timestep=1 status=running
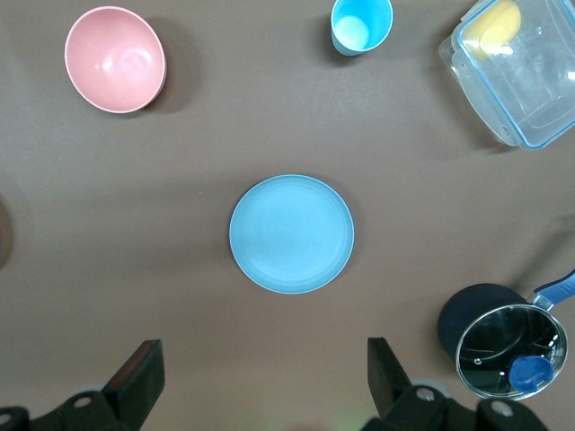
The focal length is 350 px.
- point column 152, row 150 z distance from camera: 55.3 centimeters
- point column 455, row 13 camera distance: 50.4 centimeters
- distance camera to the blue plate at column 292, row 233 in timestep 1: 58.2 centimeters
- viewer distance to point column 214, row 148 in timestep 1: 55.2 centimeters
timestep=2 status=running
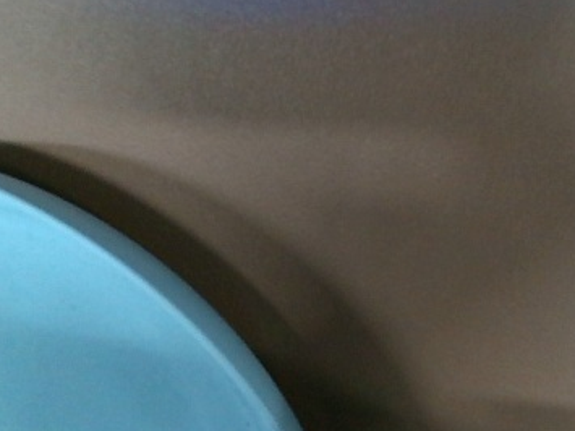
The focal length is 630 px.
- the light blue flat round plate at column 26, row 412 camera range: 17.6 centimeters
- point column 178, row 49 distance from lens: 13.3 centimeters
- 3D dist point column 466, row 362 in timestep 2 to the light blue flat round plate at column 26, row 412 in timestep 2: 12.1 centimeters
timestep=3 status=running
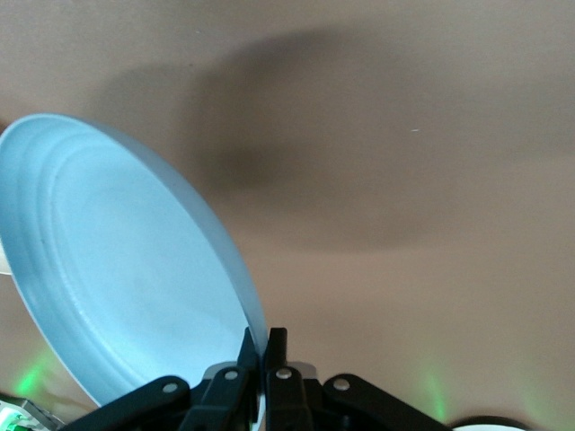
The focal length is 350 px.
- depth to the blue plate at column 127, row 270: 20.1 centimeters
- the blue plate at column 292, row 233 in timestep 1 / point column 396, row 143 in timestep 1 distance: 22.2 centimeters
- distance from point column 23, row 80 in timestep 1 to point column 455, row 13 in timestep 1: 65.9 centimeters
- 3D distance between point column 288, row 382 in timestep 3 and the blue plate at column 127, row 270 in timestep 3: 13.1 centimeters
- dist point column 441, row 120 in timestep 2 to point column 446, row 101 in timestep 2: 0.4 centimeters
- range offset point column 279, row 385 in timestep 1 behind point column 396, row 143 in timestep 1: 9.9 centimeters
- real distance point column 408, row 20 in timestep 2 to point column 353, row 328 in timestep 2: 6.7 centimeters
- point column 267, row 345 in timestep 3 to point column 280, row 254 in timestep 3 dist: 22.6 centimeters
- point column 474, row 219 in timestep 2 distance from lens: 12.4 centimeters
